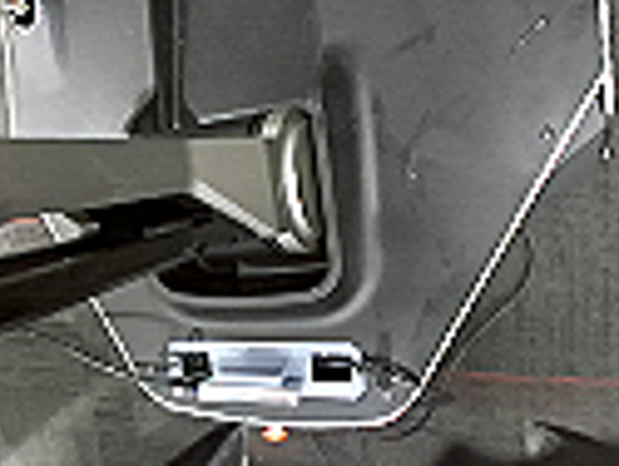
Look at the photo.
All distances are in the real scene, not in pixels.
Measured point to point, pixel (304, 175) and pixel (368, 334) are 16.4 centimeters apart.
How much farther pixel (255, 47) is than pixel (344, 37) from the camera: 6.5 centimeters.
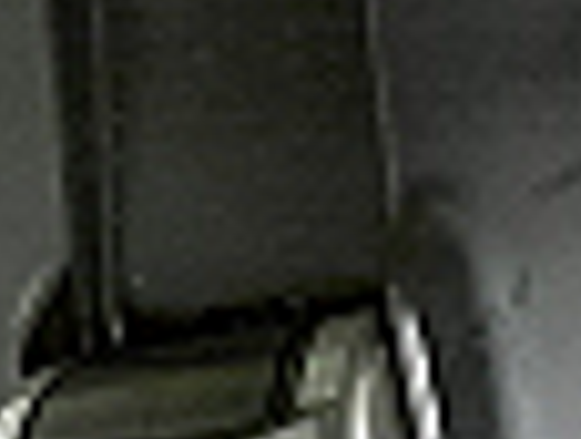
Measured point to point, pixel (433, 413) and pixel (15, 107) are 30.2 centimeters apart.
How much farther pixel (239, 311) is than pixel (361, 321) from the camera: 10.5 centimeters.
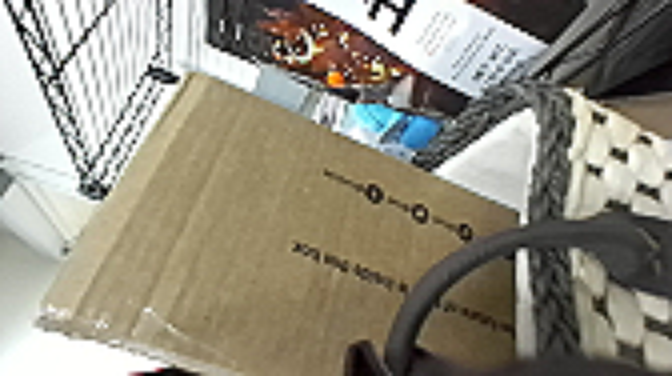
Measured point to point, pixel (530, 62) and pixel (426, 58) are 8.6 centimeters apart.
